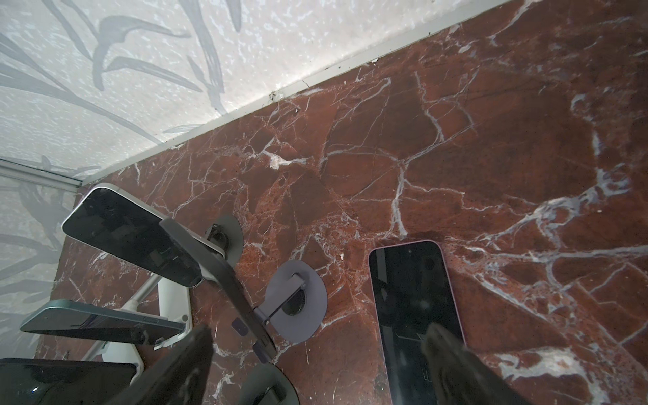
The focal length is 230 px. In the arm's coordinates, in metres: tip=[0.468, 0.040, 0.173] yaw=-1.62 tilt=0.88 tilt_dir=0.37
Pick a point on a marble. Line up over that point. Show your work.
Marble: at (491, 157)
Where the gripper would land: (386, 306)
Gap right in the image ≈ 0.111 m
Gap up in the image ≈ 0.130 m
Image right, in the arm's axes = (cos(yaw), sin(yaw)) = (cos(-1.62), sin(-1.62)) = (-0.049, -0.999)
Image up, in the arm's axes = (-sin(yaw), cos(yaw)) = (0.999, -0.049)
Move = gap right × image right + gap up × image up = 0.111 × (-0.049, -0.999) + 0.130 × (0.999, -0.049) = (0.124, -0.117) m
New position = tip + move = (0.468, 0.040) + (0.124, -0.117) = (0.592, -0.077) m
Distance to move = √(0.124² + (-0.117)²) = 0.170 m
Lined up before moving (within 0.02 m)? 0.170 ≥ 0.02, so no
